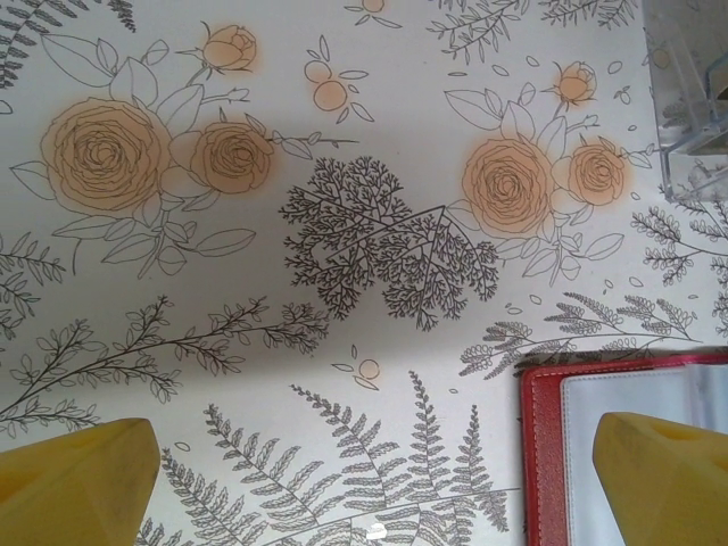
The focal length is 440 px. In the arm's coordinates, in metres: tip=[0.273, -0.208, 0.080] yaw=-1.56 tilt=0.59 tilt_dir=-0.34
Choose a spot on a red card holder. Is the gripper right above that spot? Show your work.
Red card holder: at (547, 523)
Going straight down, the gripper lands at: (333, 387)
Gap right in the picture ≈ 0.079 m
Gap up in the picture ≈ -0.054 m
Picture right, in the arm's axes = (cos(yaw), sin(yaw)) = (cos(-1.56), sin(-1.56)) = (0.011, -1.000)
Picture up, in the arm's axes = (-sin(yaw), cos(yaw)) = (1.000, 0.011)
Move = gap right · picture right + gap up · picture up = 0.079 · (0.011, -1.000) + (-0.054) · (1.000, 0.011) = (-0.053, -0.080) m
New position = tip + move = (0.273, -0.208) + (-0.053, -0.080) = (0.220, -0.288) m
Distance to move = √((-0.053)² + (-0.080)²) = 0.096 m
Lined up (within 0.02 m)? 0.096 ≥ 0.02, so no
